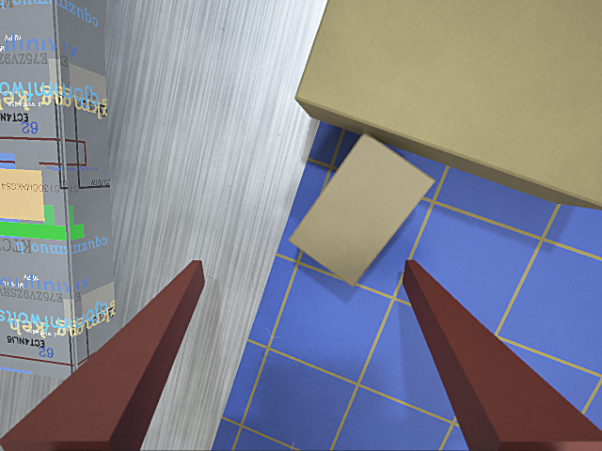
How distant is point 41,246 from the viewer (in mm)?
151

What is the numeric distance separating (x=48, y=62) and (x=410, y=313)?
0.180 m

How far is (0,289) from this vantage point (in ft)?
0.518

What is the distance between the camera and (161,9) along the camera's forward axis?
0.508ft

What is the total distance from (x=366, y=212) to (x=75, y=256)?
12.5 centimetres

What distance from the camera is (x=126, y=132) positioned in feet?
0.544

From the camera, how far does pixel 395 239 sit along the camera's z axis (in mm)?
152

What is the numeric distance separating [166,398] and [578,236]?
204 millimetres

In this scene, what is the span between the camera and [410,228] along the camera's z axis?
0.493 ft

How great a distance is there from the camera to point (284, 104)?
15.2cm

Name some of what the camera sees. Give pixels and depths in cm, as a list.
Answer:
- block (360, 209): 12.0 cm

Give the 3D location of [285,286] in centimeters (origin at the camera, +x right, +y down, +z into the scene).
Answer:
(-0.7, 2.8, 16.3)

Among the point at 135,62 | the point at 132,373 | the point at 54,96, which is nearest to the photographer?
the point at 132,373

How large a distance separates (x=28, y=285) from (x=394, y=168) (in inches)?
6.35

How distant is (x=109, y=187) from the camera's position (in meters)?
0.171

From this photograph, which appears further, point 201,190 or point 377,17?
point 201,190

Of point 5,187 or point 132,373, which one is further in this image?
point 5,187

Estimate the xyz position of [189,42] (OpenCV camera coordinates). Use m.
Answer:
(-0.049, -0.080, 0.155)
